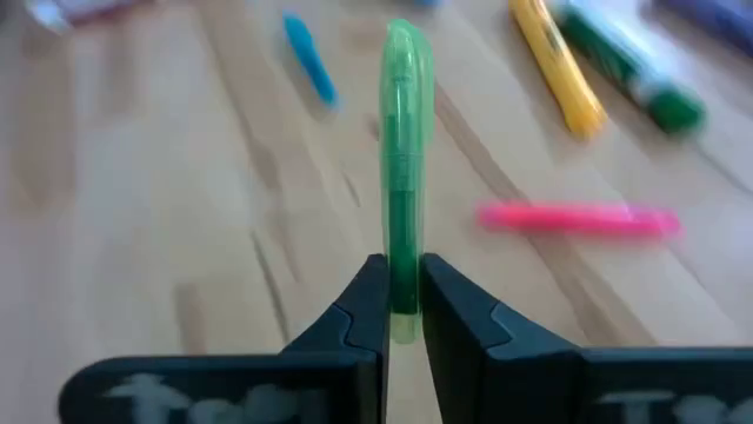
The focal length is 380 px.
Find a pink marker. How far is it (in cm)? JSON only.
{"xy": [597, 219], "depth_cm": 17.6}
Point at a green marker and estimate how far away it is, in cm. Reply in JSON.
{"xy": [673, 107], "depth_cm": 19.5}
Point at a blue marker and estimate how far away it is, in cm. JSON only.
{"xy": [299, 35], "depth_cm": 25.4}
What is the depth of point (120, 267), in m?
0.20
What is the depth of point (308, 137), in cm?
22.5
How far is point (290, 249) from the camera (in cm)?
19.2
